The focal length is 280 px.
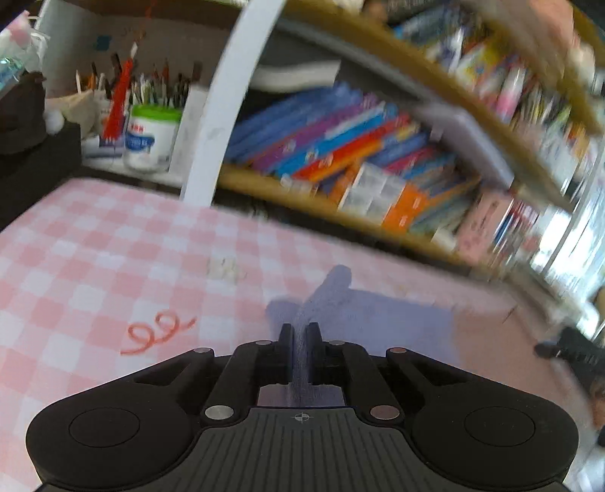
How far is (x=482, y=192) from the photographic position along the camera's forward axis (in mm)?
497

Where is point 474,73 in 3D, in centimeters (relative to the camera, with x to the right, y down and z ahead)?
(33.4, -36.6, 38.4)

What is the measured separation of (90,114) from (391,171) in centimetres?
54.7

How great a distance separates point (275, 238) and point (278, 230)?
0.028 m

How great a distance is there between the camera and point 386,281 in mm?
375

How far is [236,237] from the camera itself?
319 millimetres

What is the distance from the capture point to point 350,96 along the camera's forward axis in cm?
39.8

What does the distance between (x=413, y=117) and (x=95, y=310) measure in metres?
0.527

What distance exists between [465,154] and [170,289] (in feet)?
1.711

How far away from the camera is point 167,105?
40.6 cm

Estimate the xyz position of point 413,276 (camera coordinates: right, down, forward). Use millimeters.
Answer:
(177, 25, 430)

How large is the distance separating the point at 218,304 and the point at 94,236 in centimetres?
14.2

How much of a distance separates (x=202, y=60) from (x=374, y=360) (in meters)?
0.615

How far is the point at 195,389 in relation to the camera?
7.2cm

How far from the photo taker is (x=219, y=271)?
0.252 metres

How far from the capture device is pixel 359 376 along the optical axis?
0.251 feet

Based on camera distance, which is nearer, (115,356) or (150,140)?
(115,356)

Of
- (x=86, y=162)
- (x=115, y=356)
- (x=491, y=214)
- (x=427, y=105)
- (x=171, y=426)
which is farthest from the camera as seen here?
(x=491, y=214)

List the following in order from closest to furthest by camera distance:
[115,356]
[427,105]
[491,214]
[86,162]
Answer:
[115,356] → [86,162] → [427,105] → [491,214]

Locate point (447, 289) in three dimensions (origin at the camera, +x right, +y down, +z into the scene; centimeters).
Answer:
(25.1, 4.9, 44.7)

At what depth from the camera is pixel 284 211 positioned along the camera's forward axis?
1.485 feet

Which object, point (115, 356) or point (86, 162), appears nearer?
point (115, 356)

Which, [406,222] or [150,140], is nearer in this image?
[150,140]
